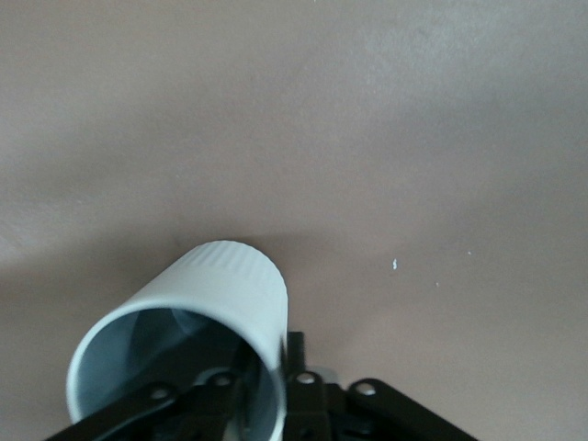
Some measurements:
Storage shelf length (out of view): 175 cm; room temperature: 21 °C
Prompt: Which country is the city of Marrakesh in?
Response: Marrakesh is in Morocco.

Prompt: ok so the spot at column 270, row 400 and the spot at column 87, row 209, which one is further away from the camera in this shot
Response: spot at column 87, row 209

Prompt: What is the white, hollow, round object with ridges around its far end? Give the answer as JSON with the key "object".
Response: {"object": "a white cup or cap-like container"}

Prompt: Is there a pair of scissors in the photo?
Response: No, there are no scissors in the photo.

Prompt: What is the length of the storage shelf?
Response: The storage shelf is 175 cm long.

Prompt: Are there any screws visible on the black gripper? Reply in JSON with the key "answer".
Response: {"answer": "yes"}

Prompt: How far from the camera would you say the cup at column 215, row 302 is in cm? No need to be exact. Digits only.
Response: 13

